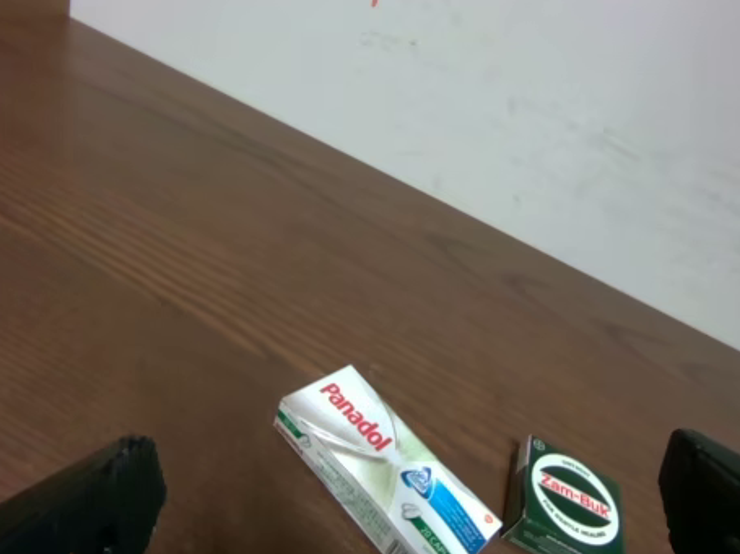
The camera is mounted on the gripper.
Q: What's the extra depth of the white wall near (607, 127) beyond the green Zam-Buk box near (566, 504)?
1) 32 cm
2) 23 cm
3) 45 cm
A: 2
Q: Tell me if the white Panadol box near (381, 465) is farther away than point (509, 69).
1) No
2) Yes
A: 1
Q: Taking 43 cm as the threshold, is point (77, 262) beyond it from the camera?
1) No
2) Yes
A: 1
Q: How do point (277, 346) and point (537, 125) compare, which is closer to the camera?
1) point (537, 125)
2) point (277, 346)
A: 2
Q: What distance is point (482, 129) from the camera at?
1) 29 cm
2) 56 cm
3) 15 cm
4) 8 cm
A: 2
